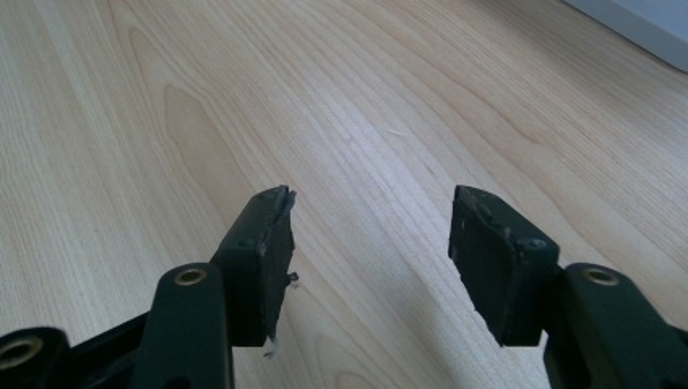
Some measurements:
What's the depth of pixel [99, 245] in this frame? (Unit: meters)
Its depth is about 0.162 m.
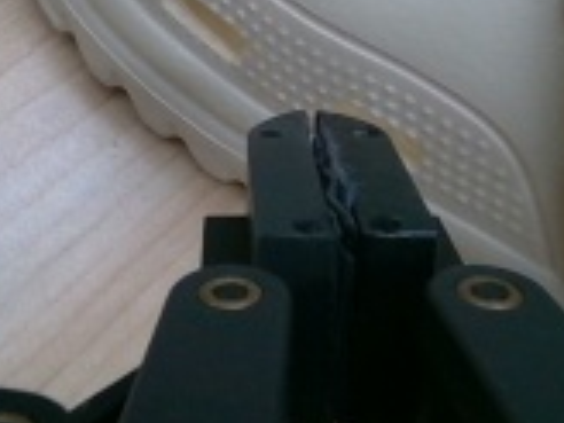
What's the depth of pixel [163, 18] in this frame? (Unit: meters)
Its depth is about 0.135 m.
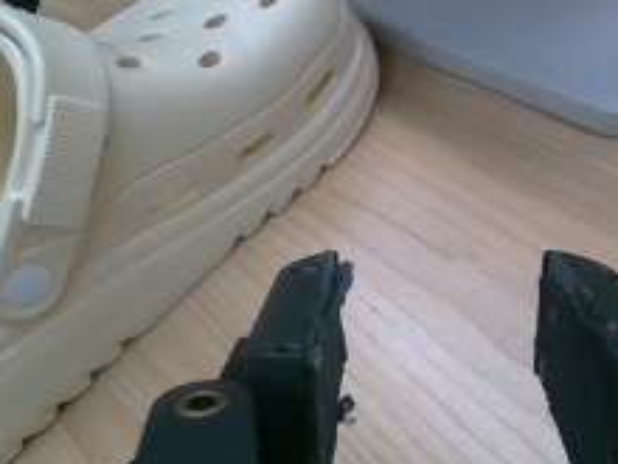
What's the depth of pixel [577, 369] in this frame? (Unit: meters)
Its depth is about 0.081 m.
